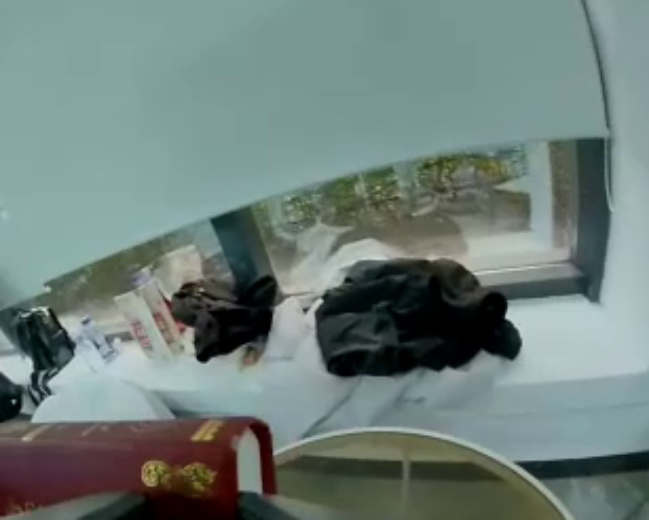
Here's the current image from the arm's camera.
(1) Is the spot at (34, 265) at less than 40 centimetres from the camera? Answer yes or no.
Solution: no
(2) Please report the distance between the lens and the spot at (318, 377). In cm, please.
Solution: approximately 64.3 centimetres
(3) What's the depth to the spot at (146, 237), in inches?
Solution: approximately 32.2 inches
